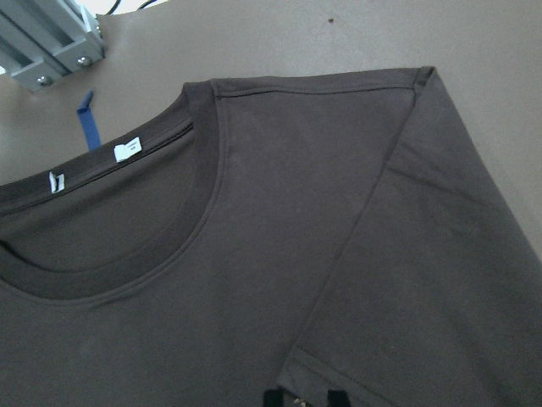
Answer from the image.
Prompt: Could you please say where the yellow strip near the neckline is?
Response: The strip is blue, not yellow; it's at the upper left.

Prompt: How far would I have to move to get from pixel [111, 250] to pixel [68, 337] in a straight line, in cm?
Response: 5.8 centimetres

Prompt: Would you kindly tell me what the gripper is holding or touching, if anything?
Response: The gripper tips are at the hem of the shirt's sleeve, but it isn't clear whether they are gripping it.

Prompt: 10 centimetres: is pixel [17, 161] farther than that from the camera? Write 1 for yes and 0 for no.
Response: 1

Prompt: I need to know if pixel [433, 69] is closer than 49 centimetres to the camera. Write 1 for yes and 0 for no.
Response: 1

Prompt: How do the collar located at [206, 170] and pixel [19, 101] compare, which is closer to the camera?
Response: the collar located at [206, 170]

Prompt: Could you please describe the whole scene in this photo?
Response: A dark grey T-shirt is spread out on a plain greyish-brown surface, with small white tags at its neckline. A blue strip lies just beyond the neckline, and part of a silver metal frame is visible in the top left corner. Dark gripper tips show at the bottom edge.

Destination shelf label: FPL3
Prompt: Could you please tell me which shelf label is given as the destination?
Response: FPL3

